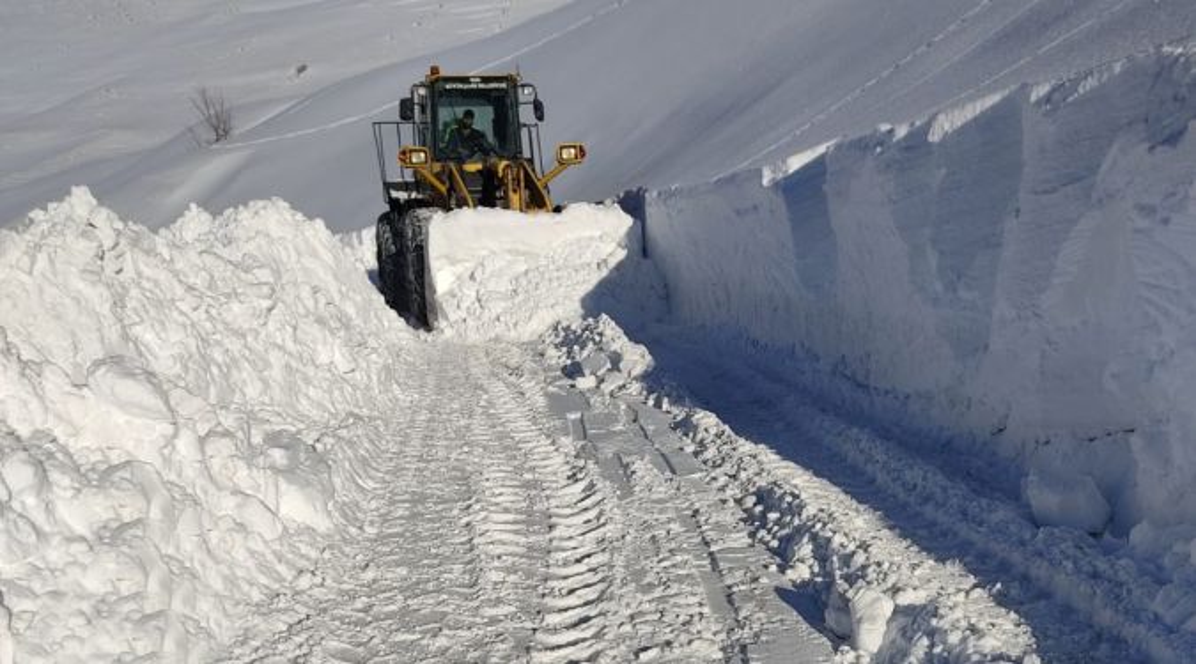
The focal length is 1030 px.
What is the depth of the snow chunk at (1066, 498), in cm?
398.4
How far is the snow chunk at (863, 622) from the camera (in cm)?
340.6
